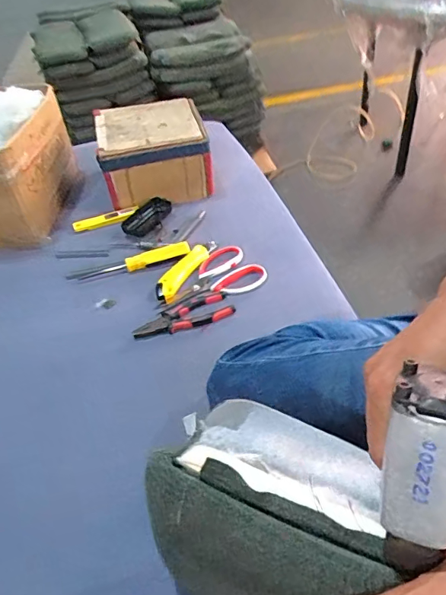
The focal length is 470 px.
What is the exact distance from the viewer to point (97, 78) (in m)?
1.976

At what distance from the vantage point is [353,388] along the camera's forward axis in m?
0.460

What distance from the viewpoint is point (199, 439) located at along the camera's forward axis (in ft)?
1.196

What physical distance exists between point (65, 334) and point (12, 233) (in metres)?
0.285

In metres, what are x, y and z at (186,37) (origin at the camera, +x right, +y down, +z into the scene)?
(-0.176, -1.238, 2.217)

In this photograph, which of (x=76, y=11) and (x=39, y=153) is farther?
(x=76, y=11)

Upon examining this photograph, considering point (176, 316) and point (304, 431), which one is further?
point (176, 316)

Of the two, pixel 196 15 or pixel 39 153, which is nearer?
pixel 39 153

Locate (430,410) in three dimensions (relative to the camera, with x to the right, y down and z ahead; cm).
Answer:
(10.4, 5.7, 23.3)

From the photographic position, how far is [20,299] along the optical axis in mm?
777

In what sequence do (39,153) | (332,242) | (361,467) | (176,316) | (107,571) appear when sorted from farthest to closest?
1. (332,242)
2. (39,153)
3. (176,316)
4. (107,571)
5. (361,467)

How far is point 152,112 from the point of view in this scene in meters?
1.002

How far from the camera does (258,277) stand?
77.6 centimetres

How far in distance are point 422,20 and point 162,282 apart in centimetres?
160.9

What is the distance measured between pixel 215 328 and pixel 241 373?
0.206m

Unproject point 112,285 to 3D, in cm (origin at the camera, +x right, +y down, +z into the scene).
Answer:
(-19.0, -2.0, 80.0)

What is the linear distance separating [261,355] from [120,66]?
73.96 inches

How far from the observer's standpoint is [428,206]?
2.256 meters

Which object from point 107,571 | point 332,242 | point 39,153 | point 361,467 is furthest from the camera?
point 332,242

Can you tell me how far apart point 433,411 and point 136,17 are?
270.1 centimetres

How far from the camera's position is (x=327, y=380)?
1.552 ft

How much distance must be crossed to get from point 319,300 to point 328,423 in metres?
0.317

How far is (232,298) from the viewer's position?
29.32 inches
